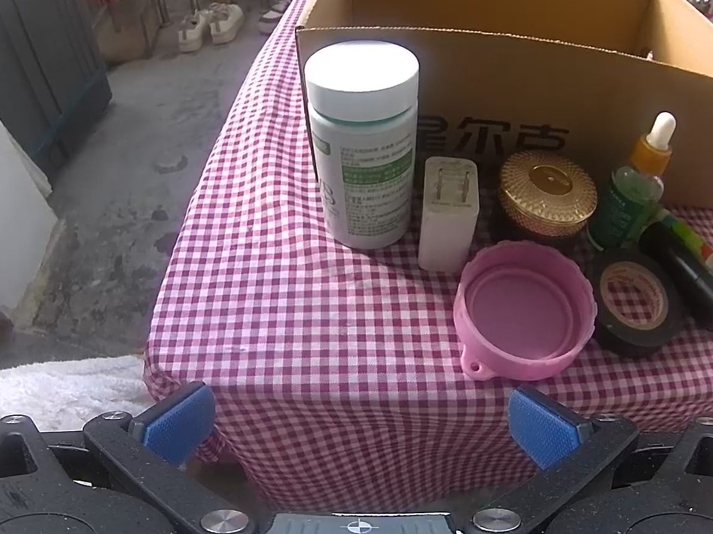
<question>If this photo were rotated 180 degrees, which would then sit nearer the top edge, the white bottle @ (x=361, y=85) or the gold lid?</question>
<answer>the gold lid</answer>
<question>Taking min over x of the image's centre point and the cardboard box @ (x=538, y=57), which would be picked, the centre or the object?</question>
<answer>the centre</answer>
<question>From the camera's view, which of left or right makes the statement 'the white bottle @ (x=361, y=85) lies to the ___ of the gold lid' true?</question>
<answer>left</answer>
<question>Seen from the camera, does reaching the gold lid from its left put the hand between the white bottle @ (x=361, y=85) and the gold lid?</question>
<answer>yes</answer>
